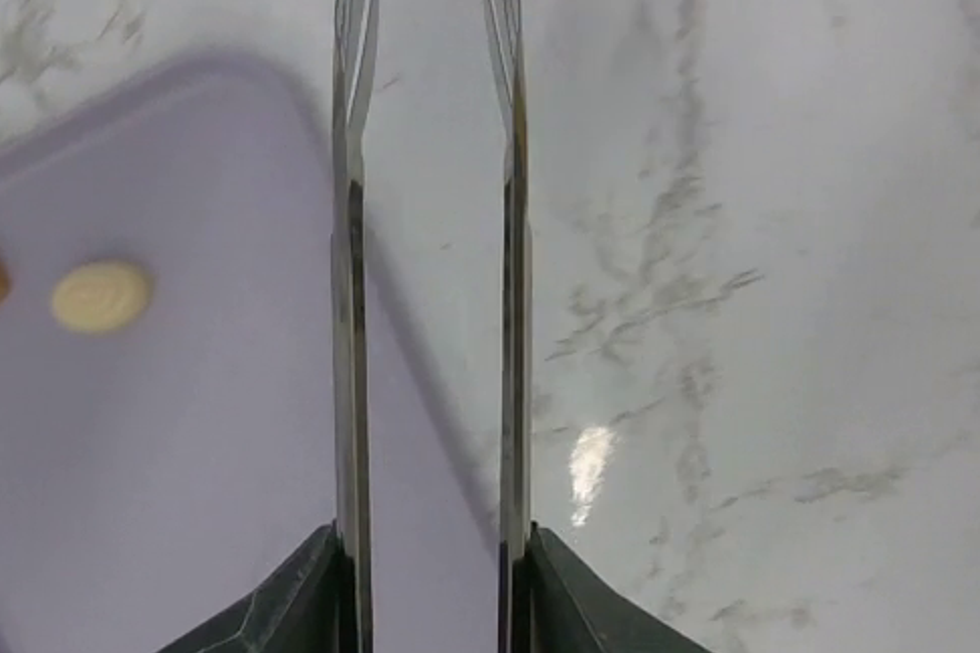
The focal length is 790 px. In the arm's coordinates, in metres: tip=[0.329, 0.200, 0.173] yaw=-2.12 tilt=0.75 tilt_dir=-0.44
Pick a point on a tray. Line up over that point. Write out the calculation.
Tray: at (95, 490)
Going straight down, the gripper lands at: (477, 440)
Offset right in the picture ≈ -0.157 m
Offset up in the picture ≈ -0.021 m
Picture right, in the arm's axes = (cos(yaw), sin(yaw)) = (cos(-2.12), sin(-2.12)) = (-0.522, -0.853)
Picture up, in the arm's axes = (-sin(yaw), cos(yaw)) = (0.853, -0.522)
Move = offset right * picture right + offset up * picture up = -0.157 * (-0.522, -0.853) + (-0.021) * (0.853, -0.522) = (0.064, 0.145) m
Target = tip + move = (0.329, 0.200) + (0.064, 0.145) = (0.393, 0.345) m
Distance to move = sqrt(0.064^2 + 0.145^2) = 0.158 m
Lined up to begin with (within 0.02 m)? 0.158 >= 0.02, so no
